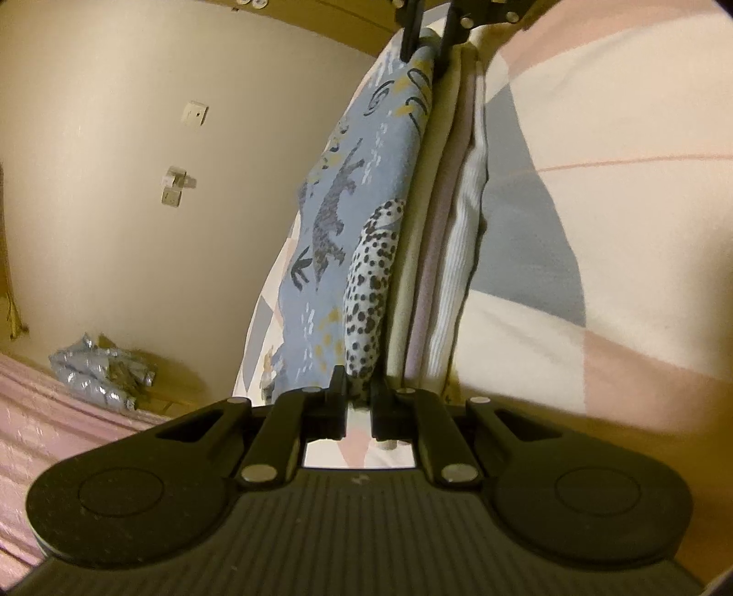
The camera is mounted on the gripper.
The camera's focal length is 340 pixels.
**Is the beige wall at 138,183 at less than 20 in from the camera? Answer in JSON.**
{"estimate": false}

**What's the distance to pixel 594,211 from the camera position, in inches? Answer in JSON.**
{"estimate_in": 2.9}

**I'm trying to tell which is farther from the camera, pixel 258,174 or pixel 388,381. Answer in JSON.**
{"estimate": "pixel 258,174"}

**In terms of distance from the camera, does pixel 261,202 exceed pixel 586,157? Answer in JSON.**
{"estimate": true}

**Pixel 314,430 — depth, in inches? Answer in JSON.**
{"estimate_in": 3.7}

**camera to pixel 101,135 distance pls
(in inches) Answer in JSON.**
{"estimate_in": 41.7}

